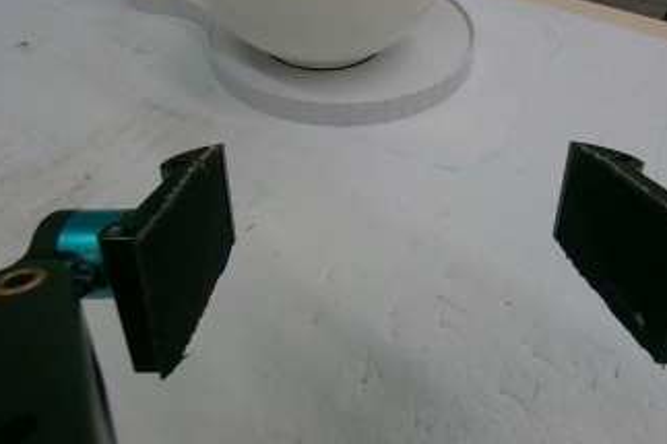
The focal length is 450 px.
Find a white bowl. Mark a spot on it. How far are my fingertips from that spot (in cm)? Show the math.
Where the fingertips would meet: pixel (394, 221), depth ≈ 11.2 cm
White bowl: pixel (325, 25), depth ≈ 20.5 cm
Ahead = object depth − fingertip depth = 20.5 − 11.2 = 9.3 cm
Right of the fingertips ≈ -2.4 cm
Down from the fingertips ≈ -8.4 cm
Straight-line distance = √(ahead² + right² + down²) = √(9.3² + (-2.4)² + (-8.4)²) = 12.8 cm
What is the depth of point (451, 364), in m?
0.156
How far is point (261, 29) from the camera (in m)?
0.213
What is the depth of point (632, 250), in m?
0.084
